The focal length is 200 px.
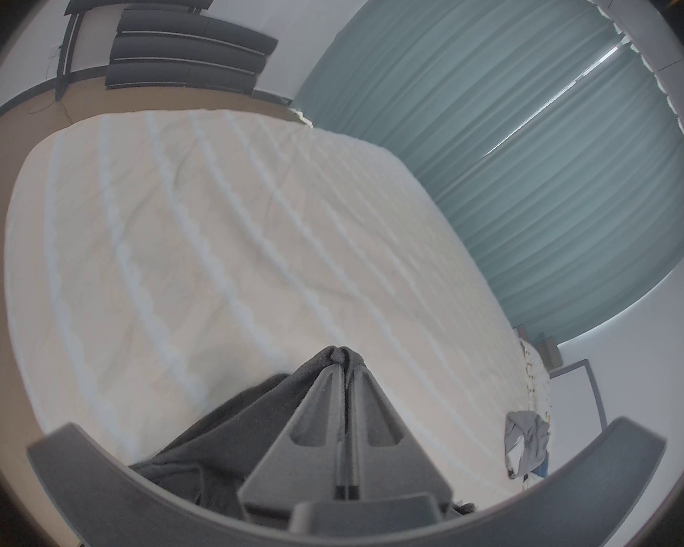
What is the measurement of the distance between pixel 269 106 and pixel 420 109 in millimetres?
1369

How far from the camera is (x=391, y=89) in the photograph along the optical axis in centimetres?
114.1

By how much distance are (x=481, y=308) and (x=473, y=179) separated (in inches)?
37.69

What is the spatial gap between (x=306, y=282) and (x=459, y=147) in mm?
1489

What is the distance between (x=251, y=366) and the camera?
0.168 m

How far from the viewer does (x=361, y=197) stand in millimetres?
470

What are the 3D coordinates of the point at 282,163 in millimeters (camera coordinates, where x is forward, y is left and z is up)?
(341, 113, 209)

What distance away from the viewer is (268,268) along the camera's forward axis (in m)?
0.227

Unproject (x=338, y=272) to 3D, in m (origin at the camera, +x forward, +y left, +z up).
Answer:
(0.300, 0.005, 0.001)

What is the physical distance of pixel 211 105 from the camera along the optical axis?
3.246ft

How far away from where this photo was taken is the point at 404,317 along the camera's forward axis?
34.7cm

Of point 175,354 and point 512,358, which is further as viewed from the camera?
point 512,358

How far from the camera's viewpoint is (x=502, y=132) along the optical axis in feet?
2.941

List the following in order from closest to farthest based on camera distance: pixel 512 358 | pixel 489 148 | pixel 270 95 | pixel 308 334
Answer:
pixel 308 334 → pixel 512 358 → pixel 489 148 → pixel 270 95

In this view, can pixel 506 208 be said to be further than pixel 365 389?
Yes

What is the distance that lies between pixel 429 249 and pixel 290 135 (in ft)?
1.692

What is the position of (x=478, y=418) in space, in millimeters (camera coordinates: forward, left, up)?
(351, -322, -347)

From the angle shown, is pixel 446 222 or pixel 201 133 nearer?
pixel 201 133

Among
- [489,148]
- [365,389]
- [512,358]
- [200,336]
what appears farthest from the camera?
[489,148]

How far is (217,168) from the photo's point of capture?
0.240 m

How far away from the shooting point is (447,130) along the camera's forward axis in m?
1.090

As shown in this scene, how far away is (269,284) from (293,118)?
207.2 cm

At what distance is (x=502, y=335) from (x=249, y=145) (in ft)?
4.016
